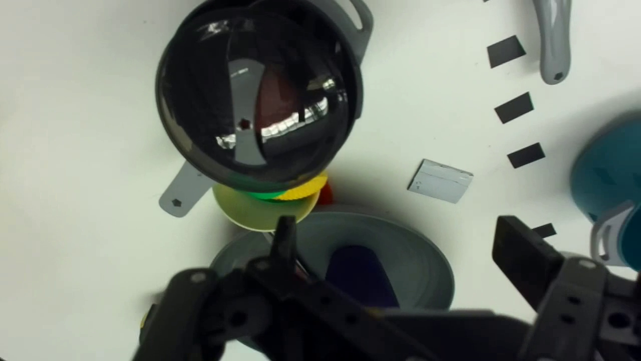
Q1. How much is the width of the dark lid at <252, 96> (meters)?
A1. 0.107 m

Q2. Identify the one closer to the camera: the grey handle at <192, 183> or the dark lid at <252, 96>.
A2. the dark lid

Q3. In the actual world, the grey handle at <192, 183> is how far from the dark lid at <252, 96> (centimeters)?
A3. 9.9 cm

